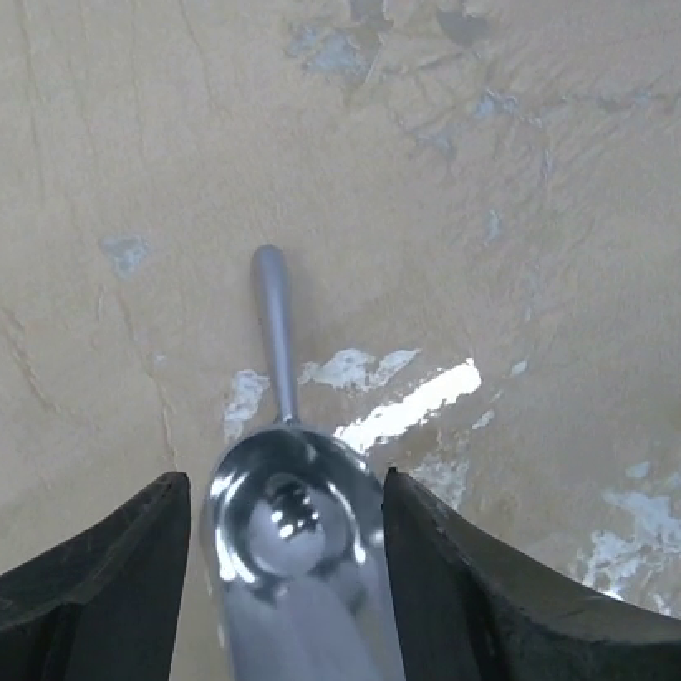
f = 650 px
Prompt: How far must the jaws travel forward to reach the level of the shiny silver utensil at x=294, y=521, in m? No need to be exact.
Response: approx. 0.03 m

